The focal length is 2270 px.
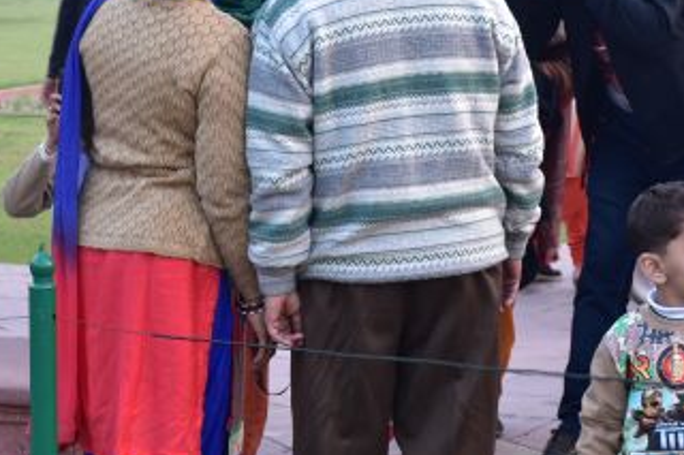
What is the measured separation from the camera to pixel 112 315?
3.93 metres

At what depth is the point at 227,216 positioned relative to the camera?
3.86m

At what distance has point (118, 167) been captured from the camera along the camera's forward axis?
3.94 metres

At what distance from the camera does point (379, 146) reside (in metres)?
3.75

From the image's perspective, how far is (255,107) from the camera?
3.80 meters

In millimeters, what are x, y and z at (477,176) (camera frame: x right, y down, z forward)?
(229, -87, 3828)

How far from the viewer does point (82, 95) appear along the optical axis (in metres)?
3.98

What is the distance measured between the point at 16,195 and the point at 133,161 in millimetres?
466

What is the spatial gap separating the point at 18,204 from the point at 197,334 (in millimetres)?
562

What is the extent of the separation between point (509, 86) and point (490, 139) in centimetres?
10

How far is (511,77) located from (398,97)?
24 centimetres

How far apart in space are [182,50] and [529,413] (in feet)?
8.37

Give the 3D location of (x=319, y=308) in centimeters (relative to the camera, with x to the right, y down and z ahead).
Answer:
(-4, 14, 384)

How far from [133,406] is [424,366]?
19.8 inches

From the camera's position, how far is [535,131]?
12.9 ft

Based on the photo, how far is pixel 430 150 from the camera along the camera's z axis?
3.77 m

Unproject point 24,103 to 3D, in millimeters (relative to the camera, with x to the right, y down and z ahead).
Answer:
(-2139, -835, 15223)

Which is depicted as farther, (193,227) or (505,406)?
(505,406)

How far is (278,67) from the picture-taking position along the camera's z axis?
377cm

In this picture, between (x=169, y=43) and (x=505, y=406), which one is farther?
(x=505, y=406)
